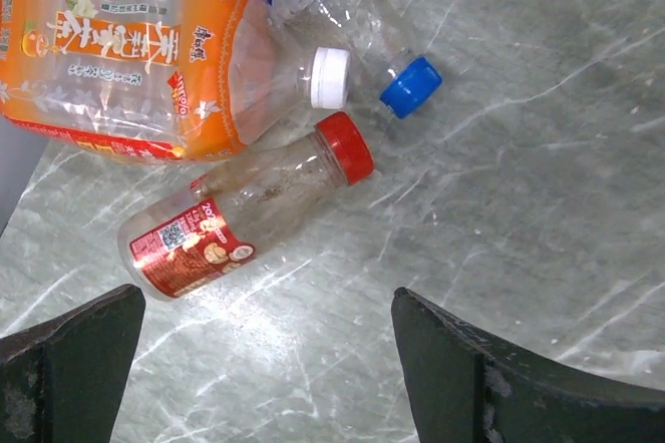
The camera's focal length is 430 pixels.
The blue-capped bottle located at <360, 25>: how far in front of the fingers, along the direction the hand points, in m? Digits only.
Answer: 0.149
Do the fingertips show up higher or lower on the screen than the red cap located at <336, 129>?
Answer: lower
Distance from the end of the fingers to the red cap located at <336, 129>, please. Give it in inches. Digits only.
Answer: 4.7
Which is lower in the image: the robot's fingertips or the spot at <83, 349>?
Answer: the spot at <83, 349>
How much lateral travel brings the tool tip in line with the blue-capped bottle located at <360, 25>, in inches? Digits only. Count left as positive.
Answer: -1.8
